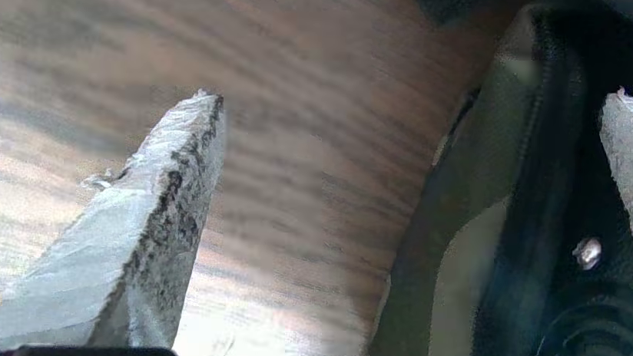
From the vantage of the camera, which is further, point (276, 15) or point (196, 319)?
point (196, 319)

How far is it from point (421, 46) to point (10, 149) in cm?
14.6

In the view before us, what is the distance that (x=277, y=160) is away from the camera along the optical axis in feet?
0.647

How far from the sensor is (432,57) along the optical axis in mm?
189

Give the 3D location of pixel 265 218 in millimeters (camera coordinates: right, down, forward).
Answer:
(-20, 16, 209)

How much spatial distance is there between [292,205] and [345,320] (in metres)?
0.075

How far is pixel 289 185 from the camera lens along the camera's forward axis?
0.668 feet

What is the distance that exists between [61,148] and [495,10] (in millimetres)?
165

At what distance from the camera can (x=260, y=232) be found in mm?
212

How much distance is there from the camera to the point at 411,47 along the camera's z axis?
18.5cm

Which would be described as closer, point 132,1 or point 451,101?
point 132,1

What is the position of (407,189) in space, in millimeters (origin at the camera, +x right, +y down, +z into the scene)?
(41, 5, 219)

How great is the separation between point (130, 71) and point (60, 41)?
0.021m

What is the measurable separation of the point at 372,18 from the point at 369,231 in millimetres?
96

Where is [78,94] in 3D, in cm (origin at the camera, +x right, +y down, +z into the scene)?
(-7.7, -2.8, 17.0)

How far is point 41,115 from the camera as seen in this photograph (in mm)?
171

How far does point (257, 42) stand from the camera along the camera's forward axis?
17.2 centimetres

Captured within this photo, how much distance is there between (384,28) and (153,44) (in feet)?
0.262

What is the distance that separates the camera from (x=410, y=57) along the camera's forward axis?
18.7cm

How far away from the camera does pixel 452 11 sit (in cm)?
18.0
